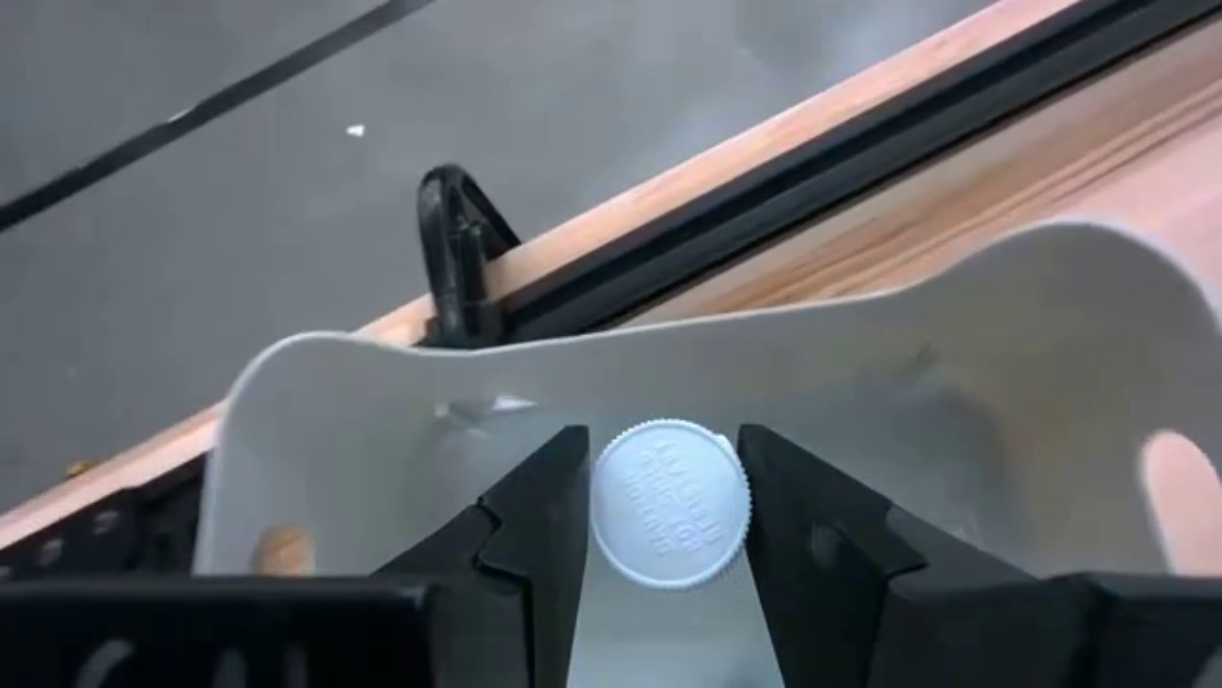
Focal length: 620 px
open gripper how much for the white cap? (in centimetres)
2.2

